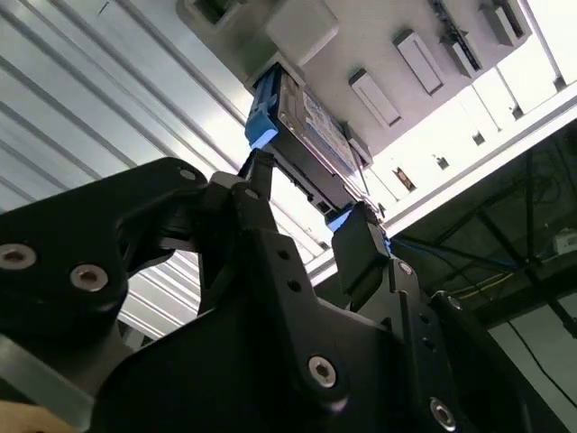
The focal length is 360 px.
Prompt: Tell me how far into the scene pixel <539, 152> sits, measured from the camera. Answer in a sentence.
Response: In this image, the depth of pixel <539, 152> is roughly 124.4 cm.

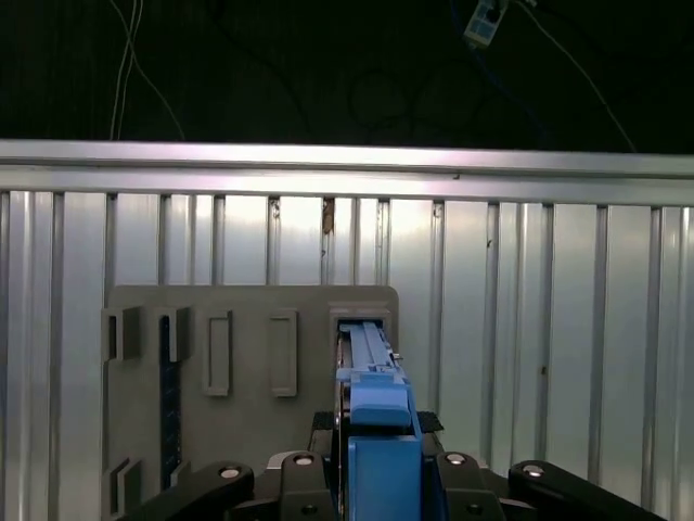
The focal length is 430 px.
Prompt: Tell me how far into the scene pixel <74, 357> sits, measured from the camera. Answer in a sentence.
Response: In this image, the depth of pixel <74, 357> is roughly 31.8 cm.

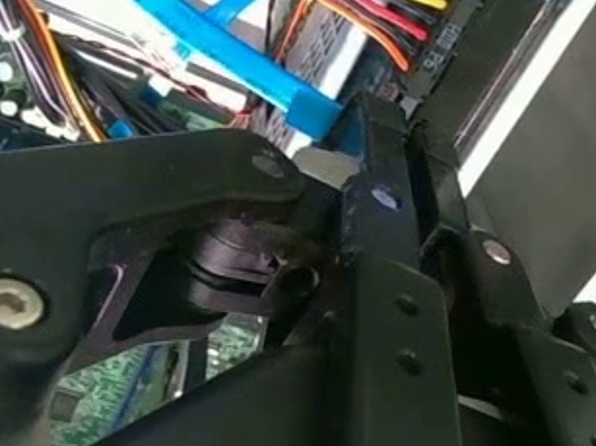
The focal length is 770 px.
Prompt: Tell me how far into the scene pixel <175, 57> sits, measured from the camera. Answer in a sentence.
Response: In this image, the depth of pixel <175, 57> is roughly 26.5 cm.

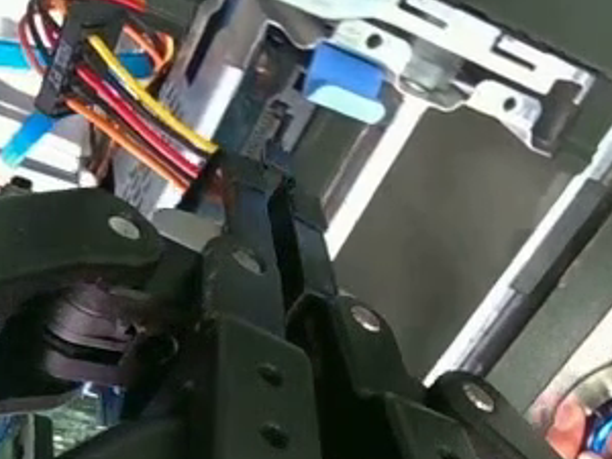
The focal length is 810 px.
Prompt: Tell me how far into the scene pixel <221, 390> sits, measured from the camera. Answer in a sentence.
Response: In this image, the depth of pixel <221, 390> is roughly 8.3 cm.

